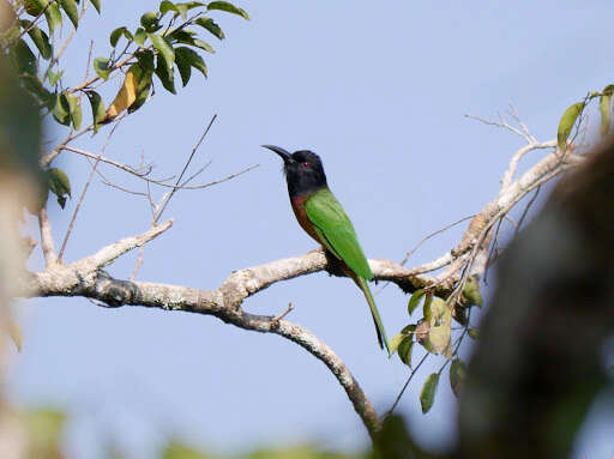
The longest visible dimension of the bird @ 326,222 is 0.3m.
Looking through the camera, the thick pale branch @ 206,301 is about 1.1m away.
The depth of the bird @ 326,222 is 1.6m.
